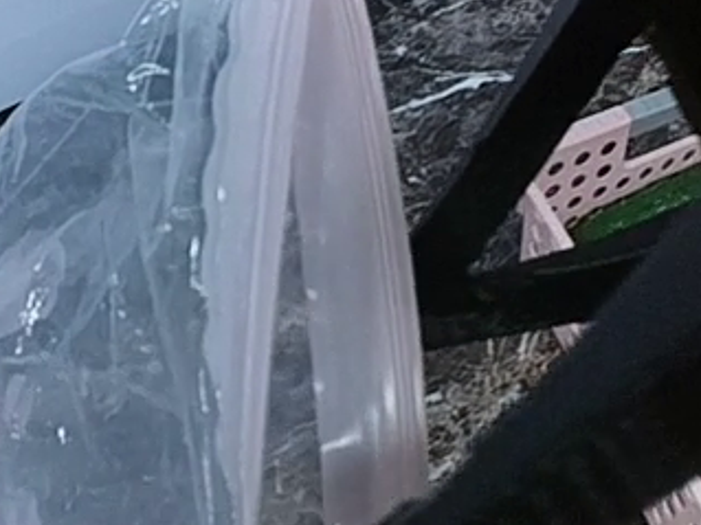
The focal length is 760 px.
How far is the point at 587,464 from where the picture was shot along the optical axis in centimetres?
4.8

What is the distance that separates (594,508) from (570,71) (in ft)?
0.243

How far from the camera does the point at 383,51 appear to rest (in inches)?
18.81

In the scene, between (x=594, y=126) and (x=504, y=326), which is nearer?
(x=504, y=326)

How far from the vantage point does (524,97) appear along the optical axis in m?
0.108

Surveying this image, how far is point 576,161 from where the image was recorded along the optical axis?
33.6 centimetres

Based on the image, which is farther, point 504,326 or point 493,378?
point 493,378

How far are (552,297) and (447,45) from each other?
1.266 ft

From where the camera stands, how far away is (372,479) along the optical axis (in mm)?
105

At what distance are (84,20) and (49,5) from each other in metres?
0.029

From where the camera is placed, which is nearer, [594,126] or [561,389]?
[561,389]

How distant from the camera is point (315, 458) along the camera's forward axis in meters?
0.105

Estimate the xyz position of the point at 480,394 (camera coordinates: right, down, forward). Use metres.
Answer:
(0.063, 0.063, 0.355)

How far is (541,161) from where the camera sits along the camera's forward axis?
0.112 m

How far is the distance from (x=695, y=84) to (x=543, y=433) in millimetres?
79

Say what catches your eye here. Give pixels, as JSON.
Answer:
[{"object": "zipper", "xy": [275, 192]}, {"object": "zip-top bag", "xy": [31, 438]}]

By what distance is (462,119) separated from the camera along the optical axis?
0.442m

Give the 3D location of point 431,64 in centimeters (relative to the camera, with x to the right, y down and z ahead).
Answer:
(5.3, -12.4, 46.8)
